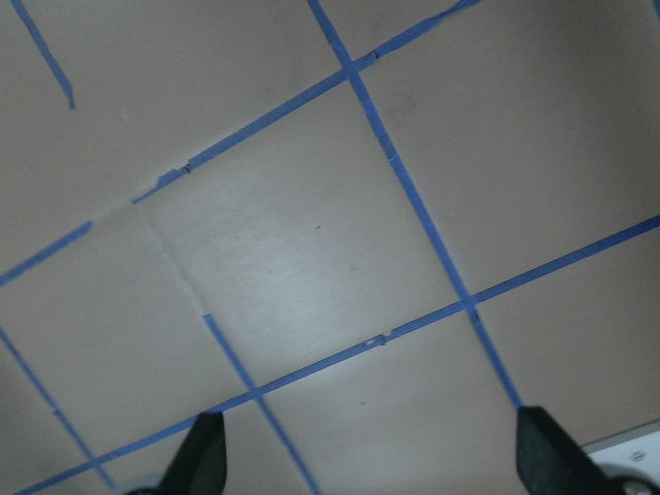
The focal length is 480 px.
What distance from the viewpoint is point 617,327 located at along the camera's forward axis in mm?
447

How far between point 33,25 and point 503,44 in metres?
0.426

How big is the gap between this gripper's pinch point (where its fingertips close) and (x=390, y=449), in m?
0.396

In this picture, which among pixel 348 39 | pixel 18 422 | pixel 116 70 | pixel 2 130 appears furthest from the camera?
pixel 18 422

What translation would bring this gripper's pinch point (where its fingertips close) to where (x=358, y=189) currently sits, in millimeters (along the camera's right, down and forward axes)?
(13, -112, 285)

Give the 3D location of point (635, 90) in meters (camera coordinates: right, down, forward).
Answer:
(0.249, -0.129, 0.391)

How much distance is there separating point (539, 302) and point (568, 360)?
67mm

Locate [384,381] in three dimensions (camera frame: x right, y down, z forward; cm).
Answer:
(5.4, 13.8, 49.7)

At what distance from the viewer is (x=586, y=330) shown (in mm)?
452

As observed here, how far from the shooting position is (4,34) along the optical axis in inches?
17.78

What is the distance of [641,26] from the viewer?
0.378 m

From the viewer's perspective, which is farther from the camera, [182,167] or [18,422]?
[18,422]

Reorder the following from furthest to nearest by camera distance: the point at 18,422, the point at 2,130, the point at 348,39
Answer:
the point at 18,422 > the point at 2,130 > the point at 348,39

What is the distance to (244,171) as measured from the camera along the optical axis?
1.496 ft

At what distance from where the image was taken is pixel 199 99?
44.3 cm

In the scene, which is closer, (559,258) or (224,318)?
(559,258)

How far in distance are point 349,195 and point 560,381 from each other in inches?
10.84

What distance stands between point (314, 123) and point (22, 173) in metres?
0.308

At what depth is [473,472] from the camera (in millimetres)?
511

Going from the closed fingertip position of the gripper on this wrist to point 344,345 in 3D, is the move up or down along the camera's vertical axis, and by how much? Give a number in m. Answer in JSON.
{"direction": "down", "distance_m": 0.043}

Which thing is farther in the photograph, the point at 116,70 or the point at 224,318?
the point at 224,318

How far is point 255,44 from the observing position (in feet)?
1.387

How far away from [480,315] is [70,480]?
54.0cm

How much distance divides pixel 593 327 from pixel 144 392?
476mm

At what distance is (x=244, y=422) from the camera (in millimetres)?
535

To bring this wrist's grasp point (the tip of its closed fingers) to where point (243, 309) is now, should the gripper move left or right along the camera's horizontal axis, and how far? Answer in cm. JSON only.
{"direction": "left", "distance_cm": 10.3}

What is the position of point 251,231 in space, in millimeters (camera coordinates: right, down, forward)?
(-80, -16, 472)
